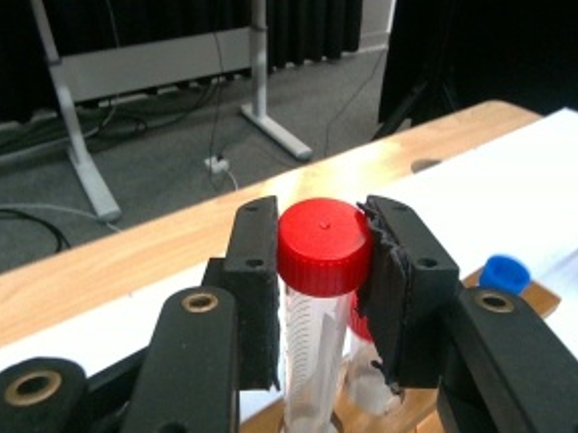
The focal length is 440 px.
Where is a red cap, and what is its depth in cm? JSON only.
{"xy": [323, 230], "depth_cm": 8.6}
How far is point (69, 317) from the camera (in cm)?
31.9
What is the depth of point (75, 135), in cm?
148.8
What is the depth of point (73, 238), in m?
1.31
